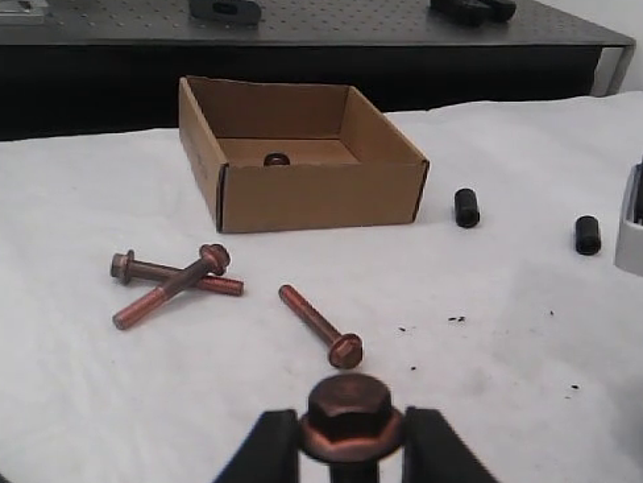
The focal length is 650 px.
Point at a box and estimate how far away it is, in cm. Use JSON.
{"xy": [355, 174], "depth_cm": 43.4}
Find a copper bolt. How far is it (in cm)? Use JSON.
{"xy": [214, 261], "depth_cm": 36.4}
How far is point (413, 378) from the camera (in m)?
0.34
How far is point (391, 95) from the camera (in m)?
0.71
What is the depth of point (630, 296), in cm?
44.1
